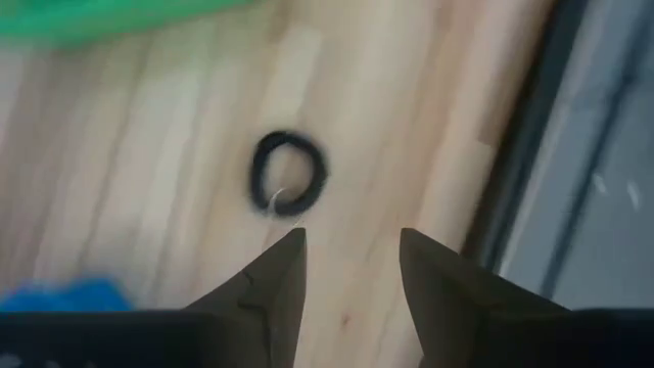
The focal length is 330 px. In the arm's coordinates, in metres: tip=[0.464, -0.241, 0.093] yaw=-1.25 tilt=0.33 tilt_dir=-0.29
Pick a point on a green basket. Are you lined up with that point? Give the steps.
Green basket: at (42, 20)
Going straight down, the gripper lands at: (312, 202)
Gap right in the picture ≈ -0.114 m
Gap up in the picture ≈ 0.080 m
Picture right, in the arm's axes = (cos(yaw), sin(yaw)) = (cos(-1.25), sin(-1.25)) = (0.315, -0.949)
Picture up, in the arm's axes = (-sin(yaw), cos(yaw)) = (0.949, 0.315)
Move = gap right × picture right + gap up × picture up = -0.114 × (0.315, -0.949) + 0.080 × (0.949, 0.315) = (0.040, 0.133) m
Target = tip + move = (0.464, -0.241) + (0.040, 0.133) = (0.504, -0.108) m
Length of the move = √(0.040² + 0.133²) = 0.139 m
Lined up (within 0.02 m)? 0.139 ≥ 0.02, so no
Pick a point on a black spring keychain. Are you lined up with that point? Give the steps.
Black spring keychain: at (287, 209)
Going straight down, the gripper lands at: (312, 202)
Gap right in the picture ≈ -0.015 m
Gap up in the picture ≈ -0.003 m
Picture right, in the arm's axes = (cos(yaw), sin(yaw)) = (cos(-1.25), sin(-1.25)) = (0.315, -0.949)
Picture up, in the arm's axes = (-sin(yaw), cos(yaw)) = (0.949, 0.315)
Move = gap right × picture right + gap up × picture up = -0.015 × (0.315, -0.949) + (-0.003) × (0.949, 0.315) = (-0.008, 0.013) m
Target = tip + move = (0.464, -0.241) + (-0.008, 0.013) = (0.456, -0.228) m
Length of the move = √((-0.008)² + 0.013²) = 0.015 m
Lined up (within 0.02 m)? 0.015 < 0.02, so yes
